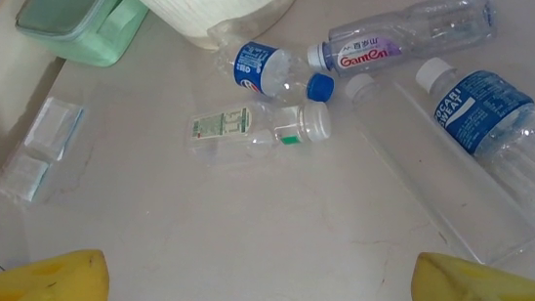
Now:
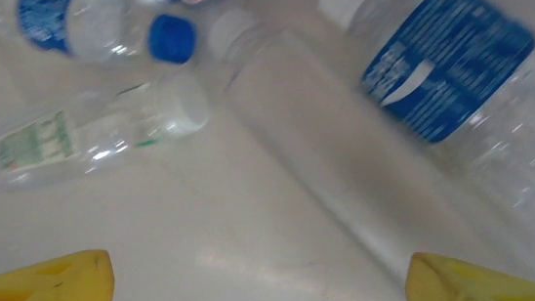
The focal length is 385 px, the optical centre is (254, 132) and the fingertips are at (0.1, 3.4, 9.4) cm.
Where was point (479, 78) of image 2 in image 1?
[499, 107]
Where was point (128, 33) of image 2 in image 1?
[296, 79]
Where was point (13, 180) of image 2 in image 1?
[196, 144]
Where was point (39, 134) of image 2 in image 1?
[226, 118]
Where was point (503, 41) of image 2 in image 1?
[511, 94]
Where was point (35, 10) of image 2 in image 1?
[249, 55]
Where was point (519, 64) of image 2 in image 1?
[521, 105]
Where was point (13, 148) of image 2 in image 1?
[206, 124]
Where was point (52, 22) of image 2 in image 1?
[257, 62]
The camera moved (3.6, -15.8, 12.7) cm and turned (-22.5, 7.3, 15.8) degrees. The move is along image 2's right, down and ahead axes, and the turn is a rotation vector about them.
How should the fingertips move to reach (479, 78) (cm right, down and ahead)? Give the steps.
Match in image 1: (499, 107)
Lens distortion: small
Without the rotation = (499, 107) rotated by (22.5, -7.3, -15.8) degrees = (426, -116)
Disparity in y = -116 - 78 = -194 px
Pixels from centre = -116 - 132 = -248 px
Depth = (focal length * move down - pixels from centre * move ahead) / disparity = (385 * (-15.8) - (-248) * 12.7) / (-194) = (-6083 - (-3149.6)) / (-194) = -2933.4 / (-194) = 15.1 cm
Right of the camera = (x - centre x) * depth / focal length = (479 - 254) * 15.1 / 385 = 8.8 cm
Down from the camera = (y - centre y) * depth / focal length = (78 - 132) * 15.1 / 385 = -2.1 cm
Offset = (right, down, depth) - fingertips = (8.8, -2.1, 15.1) - (0.1, 3.4, 9.4) = (8.7, -5.5, 5.7) cm
If I closed now, would that point be between the fingertips? no
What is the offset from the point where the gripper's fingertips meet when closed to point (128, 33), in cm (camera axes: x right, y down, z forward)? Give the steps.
Match in image 1: (296, 79)
Lens distortion: small
Without the rotation = (296, 79) rotated by (22.5, -7.3, -15.8) degrees = (208, -95)
Disparity in y = -95 - 33 = -128 px
Pixels from centre = -95 - 132 = -227 px
Depth = (focal length * move down - pixels from centre * move ahead) / disparity = (385 * (-15.8) - (-227) * 12.7) / (-128) = (-6083 - (-2882.9)) / (-128) = -3200.1 / (-128) = 25.0 cm
Right of the camera = (x - centre x) * depth / focal length = (128 - 254) * 25.0 / 385 = -8.2 cm
Down from the camera = (y - centre y) * depth / focal length = (33 - 132) * 25.0 / 385 = -6.4 cm
Offset = (right, down, depth) - fingertips = (-8.2, -6.4, 25.0) - (0.1, 3.4, 9.4) = (-8.3, -9.8, 15.6) cm
If I closed now, would that point be between the fingertips? no
